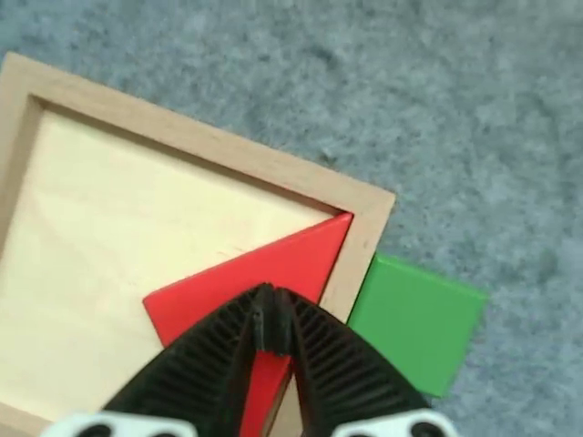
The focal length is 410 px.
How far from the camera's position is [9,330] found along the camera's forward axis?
0.13 metres

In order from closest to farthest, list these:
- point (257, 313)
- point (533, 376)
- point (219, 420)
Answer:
1. point (219, 420)
2. point (257, 313)
3. point (533, 376)

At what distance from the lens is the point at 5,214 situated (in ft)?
0.42

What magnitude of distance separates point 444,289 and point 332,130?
5.8 cm

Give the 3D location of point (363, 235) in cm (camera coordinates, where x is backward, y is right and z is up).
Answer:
(-11.8, 1.8, -0.5)

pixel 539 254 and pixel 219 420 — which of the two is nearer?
pixel 219 420

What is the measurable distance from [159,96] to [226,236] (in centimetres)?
4.7

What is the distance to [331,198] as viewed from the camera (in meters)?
0.12

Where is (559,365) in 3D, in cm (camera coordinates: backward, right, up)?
(-13.0, 8.1, -4.6)

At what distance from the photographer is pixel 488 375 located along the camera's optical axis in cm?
13.1

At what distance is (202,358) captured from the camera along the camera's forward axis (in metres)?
0.09

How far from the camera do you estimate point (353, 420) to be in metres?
0.08

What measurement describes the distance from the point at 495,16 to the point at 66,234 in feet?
0.47

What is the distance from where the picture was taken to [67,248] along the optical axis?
0.13 meters

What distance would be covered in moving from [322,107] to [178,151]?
4.6 cm

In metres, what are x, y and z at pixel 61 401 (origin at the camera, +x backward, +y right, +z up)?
(-0.133, -0.078, -0.059)

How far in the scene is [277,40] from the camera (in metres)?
0.12

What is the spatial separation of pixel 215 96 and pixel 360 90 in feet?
0.14

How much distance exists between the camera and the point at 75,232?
0.13 meters

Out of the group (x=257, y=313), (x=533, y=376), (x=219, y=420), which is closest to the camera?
(x=219, y=420)

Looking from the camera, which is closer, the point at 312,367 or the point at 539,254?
the point at 312,367

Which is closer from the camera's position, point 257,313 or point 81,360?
point 257,313

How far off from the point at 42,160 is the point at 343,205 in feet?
0.31
